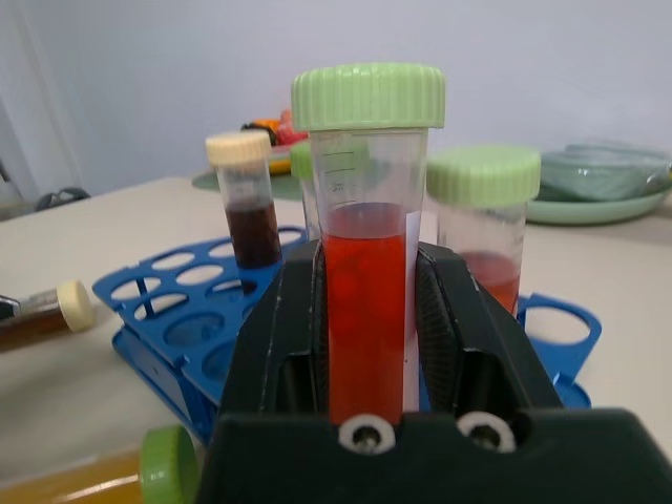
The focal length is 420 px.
[request] Please report the distance between the lens and the spot at column 339, row 243. Reply in plain English.
[reply] Roughly 3.8 in.
[request] Please report the distance between the lens and the spot at column 314, row 106. Reply in plain English.
[reply] Roughly 3.3 in.
[request] Please report the distance between the lens and the spot at column 380, row 83. Reply in plain English.
[reply] Roughly 3.1 in.
[request] Please report the distance between the lens and the spot at column 273, row 285. Reply in plain English.
[reply] Roughly 3.3 in.
[request] Please report the distance between the lens and the spot at column 374, row 373. Reply in plain English.
[reply] Roughly 4.0 in.
[request] Please report the distance between the lens and the spot at column 162, row 16. Reply in plain English.
[reply] Roughly 32.0 in.
[request] How far do you reckon the spot at column 380, row 83 is from the spot at column 314, row 106? Reply in plain English.
[reply] About 0.5 in apart.
[request] Measure the spot at column 339, row 243 to the spot at column 162, row 16, straight line. Reply in plain English.
[reply] Looks like 36.2 in.
